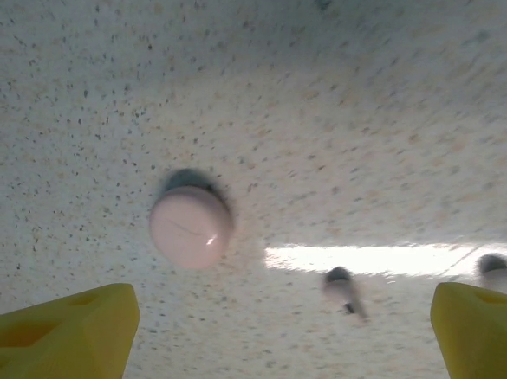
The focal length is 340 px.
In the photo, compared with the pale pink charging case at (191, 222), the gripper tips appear lower.
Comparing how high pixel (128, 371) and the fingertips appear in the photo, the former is lower.
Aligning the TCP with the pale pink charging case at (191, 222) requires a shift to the left.
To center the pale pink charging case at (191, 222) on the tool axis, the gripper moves 5.0 cm left and 3.5 cm down.
